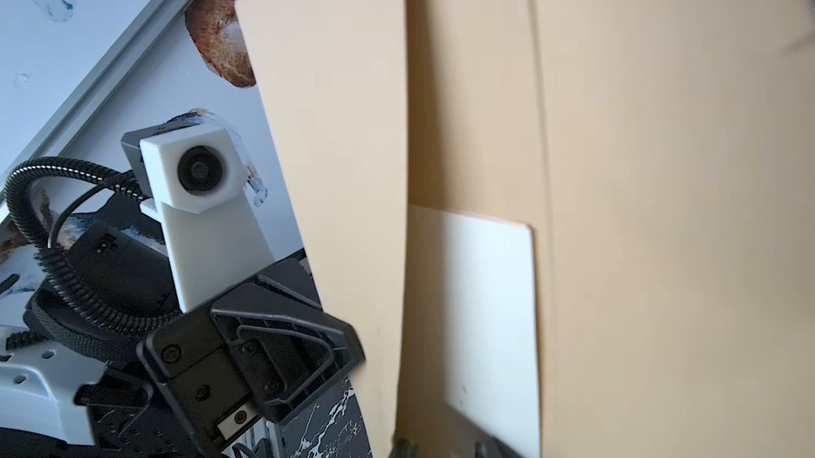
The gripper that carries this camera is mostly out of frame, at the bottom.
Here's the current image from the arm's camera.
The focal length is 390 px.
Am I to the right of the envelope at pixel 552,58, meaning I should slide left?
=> Nope
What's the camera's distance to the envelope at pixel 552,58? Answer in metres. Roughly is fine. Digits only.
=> 0.06
